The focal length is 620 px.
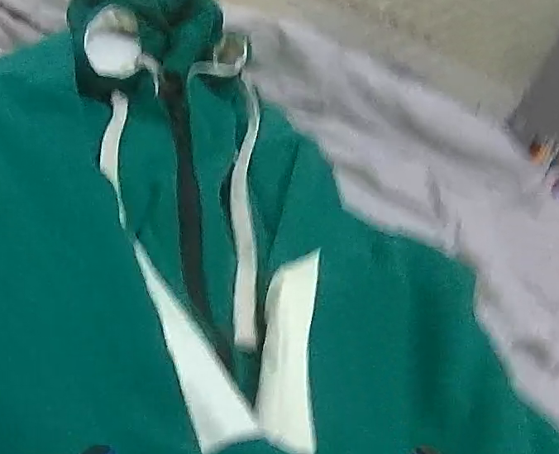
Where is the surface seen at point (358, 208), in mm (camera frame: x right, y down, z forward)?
(83, -20, 655)

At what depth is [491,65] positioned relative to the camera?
149.7 cm

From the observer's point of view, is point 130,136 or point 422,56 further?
point 422,56

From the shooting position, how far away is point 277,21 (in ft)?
2.706

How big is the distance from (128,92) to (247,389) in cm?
34.8

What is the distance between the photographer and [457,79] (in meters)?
1.470

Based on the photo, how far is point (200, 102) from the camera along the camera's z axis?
0.574 metres

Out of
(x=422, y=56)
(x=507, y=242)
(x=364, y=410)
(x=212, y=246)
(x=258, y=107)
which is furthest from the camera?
(x=422, y=56)

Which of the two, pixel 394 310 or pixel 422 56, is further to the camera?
pixel 422 56

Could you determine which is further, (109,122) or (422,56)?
(422,56)

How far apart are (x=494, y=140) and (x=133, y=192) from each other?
33.78 inches

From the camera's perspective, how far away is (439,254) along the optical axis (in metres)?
0.496

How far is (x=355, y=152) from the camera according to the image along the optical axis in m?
0.780

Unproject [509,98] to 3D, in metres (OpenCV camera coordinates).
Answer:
(0.619, -0.362, 1.595)

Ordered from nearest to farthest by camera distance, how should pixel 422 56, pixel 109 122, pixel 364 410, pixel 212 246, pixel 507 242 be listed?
pixel 364 410
pixel 212 246
pixel 109 122
pixel 507 242
pixel 422 56

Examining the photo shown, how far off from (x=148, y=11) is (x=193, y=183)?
0.278 metres

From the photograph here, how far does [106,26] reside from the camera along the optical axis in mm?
611

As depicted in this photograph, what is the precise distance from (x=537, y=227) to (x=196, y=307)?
2.793 ft

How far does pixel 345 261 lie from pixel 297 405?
0.150 metres

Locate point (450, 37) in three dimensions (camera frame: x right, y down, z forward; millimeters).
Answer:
(399, -457, 1396)

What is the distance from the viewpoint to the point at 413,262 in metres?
0.473

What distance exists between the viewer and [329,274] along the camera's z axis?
42.5 cm

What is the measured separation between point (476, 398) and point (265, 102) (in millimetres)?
373
